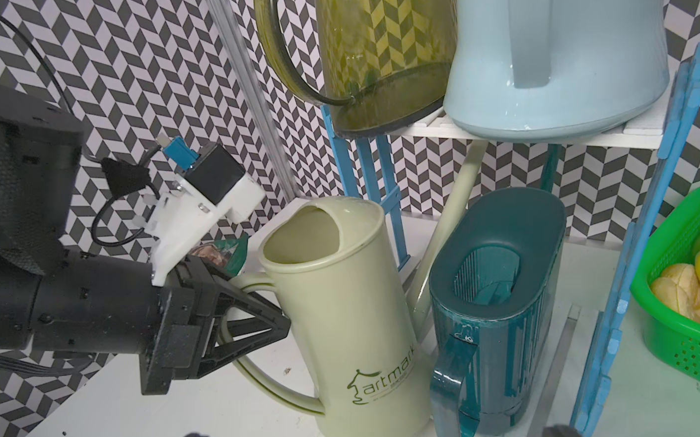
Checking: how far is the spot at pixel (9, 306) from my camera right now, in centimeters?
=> 16.8 centimeters.
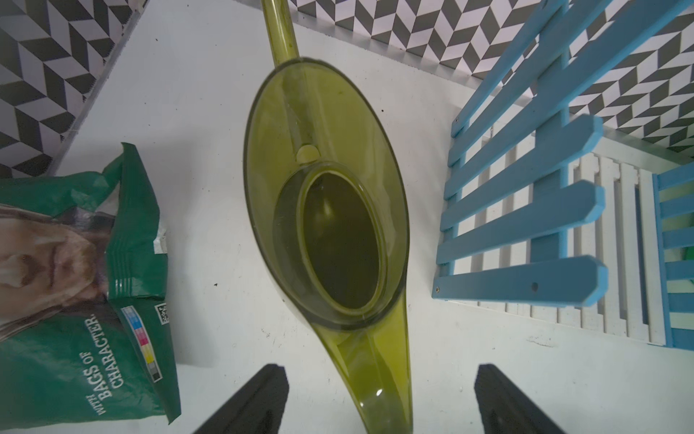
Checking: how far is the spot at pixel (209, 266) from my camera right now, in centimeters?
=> 23.9 centimeters.
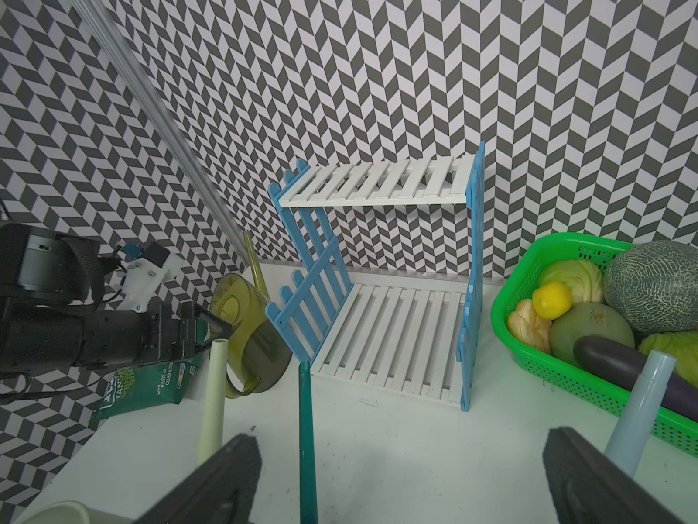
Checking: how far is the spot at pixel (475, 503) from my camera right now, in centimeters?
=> 33.7 centimeters.
